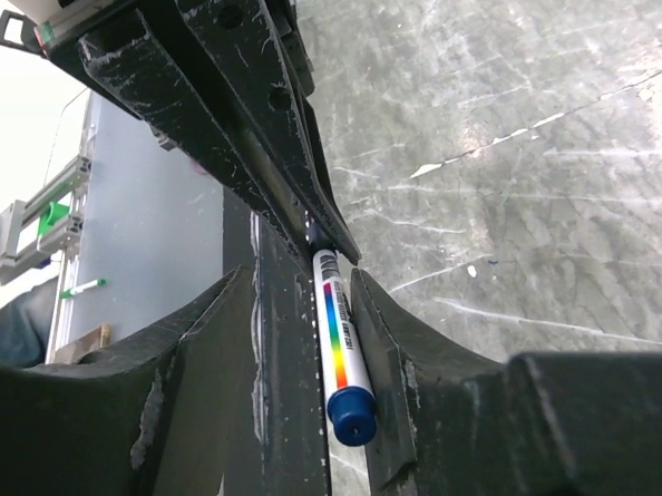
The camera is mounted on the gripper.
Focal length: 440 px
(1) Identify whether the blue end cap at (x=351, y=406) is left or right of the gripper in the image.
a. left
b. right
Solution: b
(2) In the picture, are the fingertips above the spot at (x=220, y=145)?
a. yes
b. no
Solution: b
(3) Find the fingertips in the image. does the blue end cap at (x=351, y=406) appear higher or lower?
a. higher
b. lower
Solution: b
